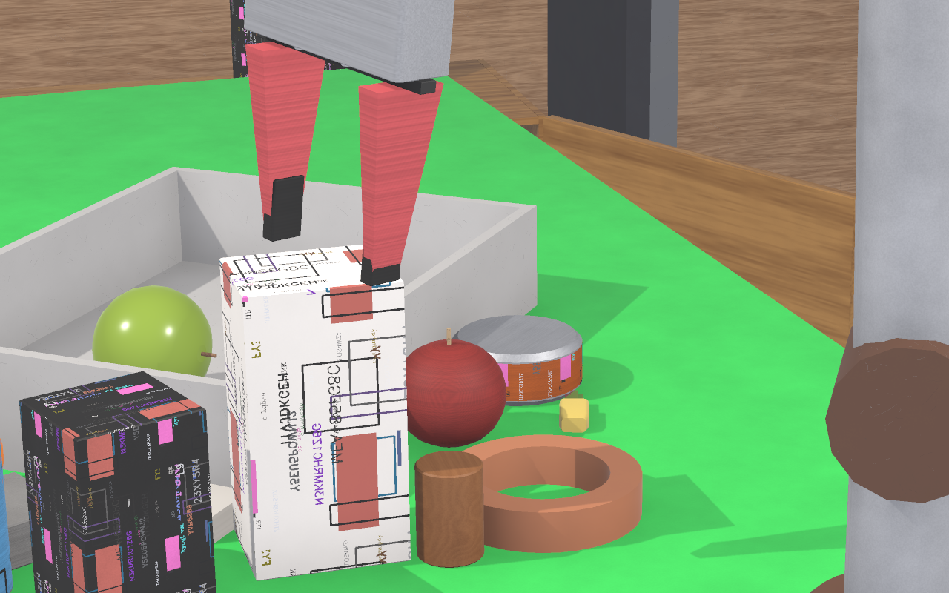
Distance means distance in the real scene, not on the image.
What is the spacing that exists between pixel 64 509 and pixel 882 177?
0.423 metres

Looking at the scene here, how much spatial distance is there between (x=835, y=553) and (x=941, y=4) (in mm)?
370

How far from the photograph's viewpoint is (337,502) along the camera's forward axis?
3.856ft

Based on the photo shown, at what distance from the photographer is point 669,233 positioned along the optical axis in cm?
176.9

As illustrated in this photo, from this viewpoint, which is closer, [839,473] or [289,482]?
[289,482]

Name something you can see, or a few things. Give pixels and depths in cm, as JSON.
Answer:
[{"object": "box", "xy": [315, 412], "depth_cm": 115.6}, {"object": "plug", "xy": [574, 413], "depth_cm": 136.9}]

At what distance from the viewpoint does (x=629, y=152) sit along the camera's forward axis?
228.8 centimetres

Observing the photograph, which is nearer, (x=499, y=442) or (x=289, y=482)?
(x=289, y=482)

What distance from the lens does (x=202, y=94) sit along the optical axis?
2251 mm

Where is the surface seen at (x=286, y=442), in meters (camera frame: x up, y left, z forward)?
(-0.076, 0.098, 1.157)

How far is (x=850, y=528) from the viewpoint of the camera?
1.040m

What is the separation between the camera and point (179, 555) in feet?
3.604

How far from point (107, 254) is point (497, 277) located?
29.4cm

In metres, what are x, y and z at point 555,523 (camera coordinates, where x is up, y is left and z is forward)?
(-0.123, -0.044, 1.200)

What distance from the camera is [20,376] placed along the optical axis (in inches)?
51.21

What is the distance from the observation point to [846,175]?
4346 mm

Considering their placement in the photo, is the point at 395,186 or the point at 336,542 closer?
the point at 395,186

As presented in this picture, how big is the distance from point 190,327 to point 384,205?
38.5cm
